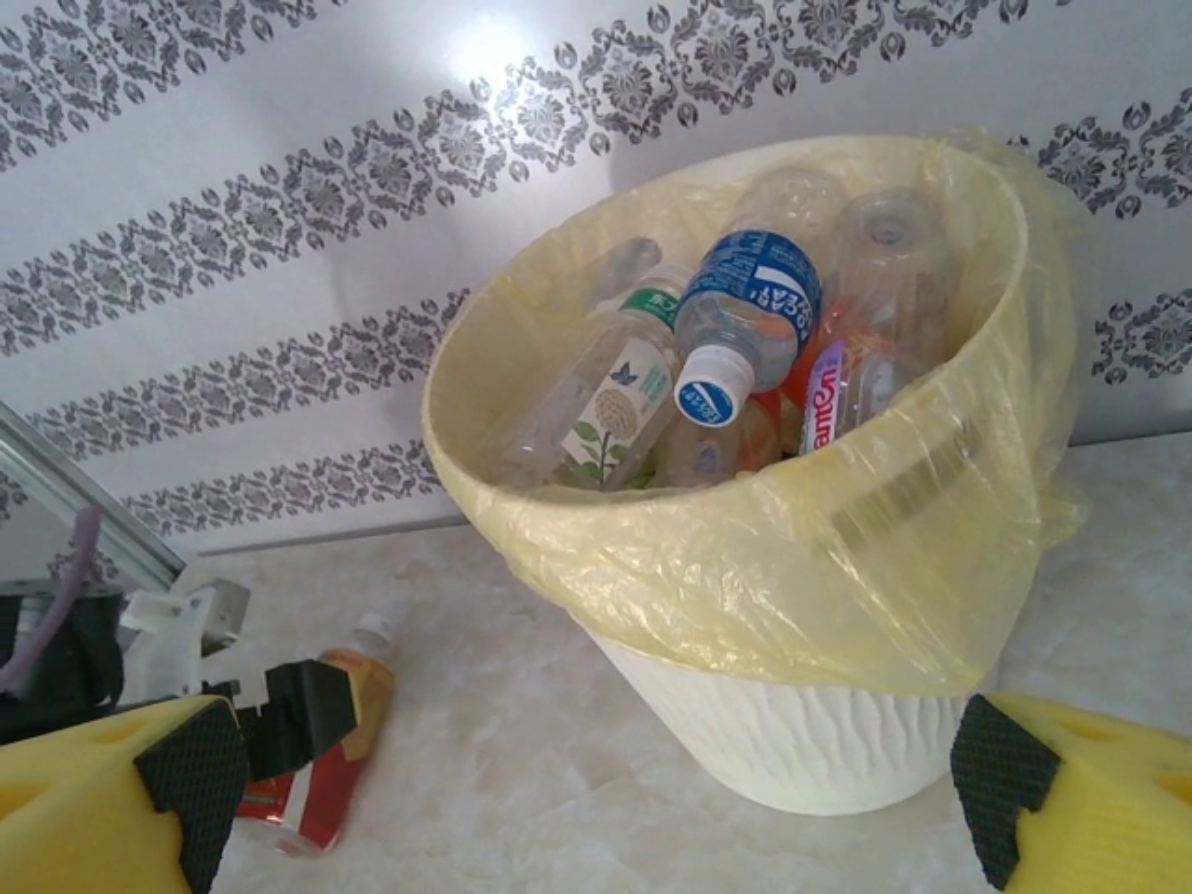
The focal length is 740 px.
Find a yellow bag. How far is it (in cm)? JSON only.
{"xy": [870, 563], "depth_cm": 21.7}
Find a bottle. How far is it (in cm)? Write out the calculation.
Position in the image: (747, 321)
Opposite edges: (701, 265), (814, 327)
Size in pixels = sqrt((814 - 701)^2 + (327 - 265)^2) = 129 px
Real size ≈ 5.8 cm
Depth = focal length * real size / size in pixels = 740 * 5.8 / 129 = 33.3 cm
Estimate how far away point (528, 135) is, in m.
0.477
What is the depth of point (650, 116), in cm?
45.4
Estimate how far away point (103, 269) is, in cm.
61.8
